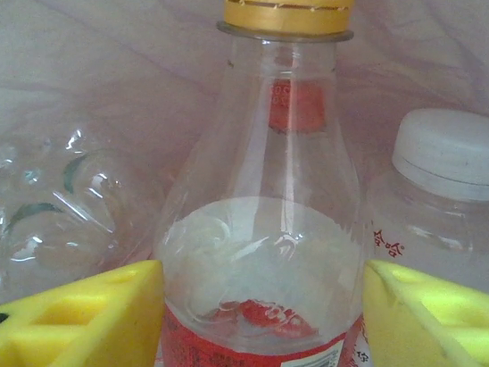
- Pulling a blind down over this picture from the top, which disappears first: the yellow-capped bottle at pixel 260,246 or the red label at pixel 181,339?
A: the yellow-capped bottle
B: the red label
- A
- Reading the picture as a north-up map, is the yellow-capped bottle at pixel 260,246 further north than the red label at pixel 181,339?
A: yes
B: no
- A
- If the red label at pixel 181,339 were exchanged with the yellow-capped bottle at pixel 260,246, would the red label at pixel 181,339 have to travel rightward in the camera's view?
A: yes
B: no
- A
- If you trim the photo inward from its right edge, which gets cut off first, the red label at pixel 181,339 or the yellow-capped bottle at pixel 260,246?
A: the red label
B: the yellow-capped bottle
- B
